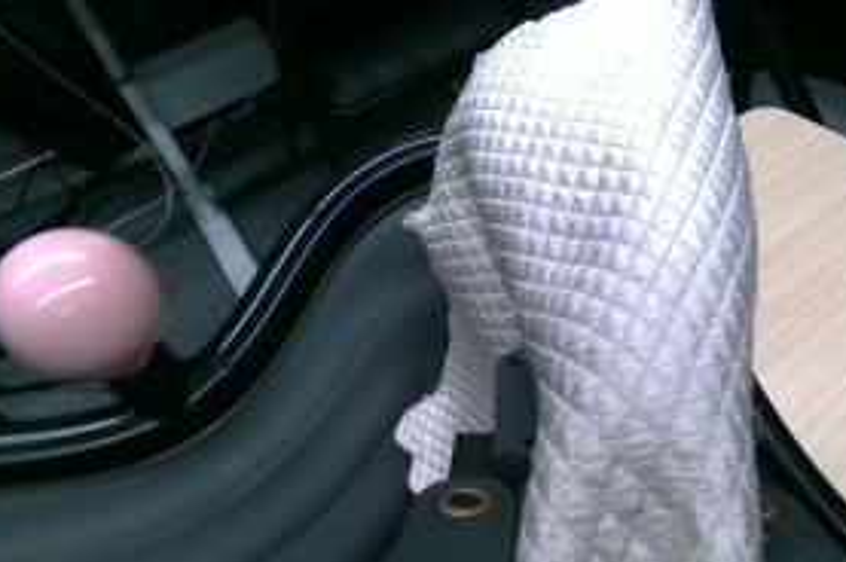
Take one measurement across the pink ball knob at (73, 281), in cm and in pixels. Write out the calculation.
Real size ~ 3.1 cm
Edge pixels: (73, 227), (73, 377)
Size in the image = 377 - 227 = 150 px
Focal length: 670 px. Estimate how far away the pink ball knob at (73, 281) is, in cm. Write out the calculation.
Distance = focal length * real size / size in the image = 670 * 3.1 / 150 = 13.8 cm
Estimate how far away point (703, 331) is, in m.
0.073
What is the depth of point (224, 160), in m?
1.780
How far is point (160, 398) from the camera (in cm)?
15.9
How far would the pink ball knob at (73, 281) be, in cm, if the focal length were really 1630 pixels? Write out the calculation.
Distance = focal length * real size / size in the image = 1630 * 3.1 / 150 = 33.7 cm
